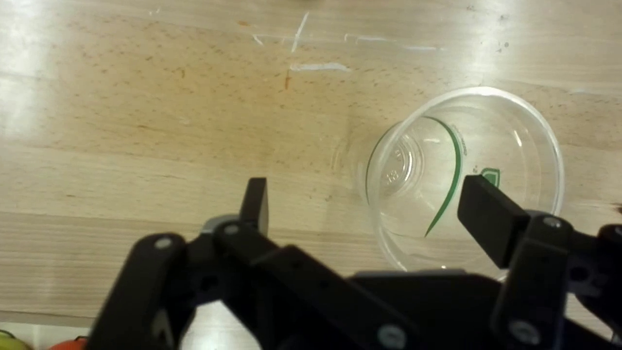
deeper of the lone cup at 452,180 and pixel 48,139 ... the lone cup at 452,180
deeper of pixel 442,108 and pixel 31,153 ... pixel 442,108
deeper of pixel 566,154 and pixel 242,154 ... pixel 566,154
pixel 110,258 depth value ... 23.9 cm
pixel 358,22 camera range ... 24.2 cm
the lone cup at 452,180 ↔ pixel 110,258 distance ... 25.3 cm
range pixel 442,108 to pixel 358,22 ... 8.7 cm
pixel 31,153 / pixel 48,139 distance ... 1.3 cm
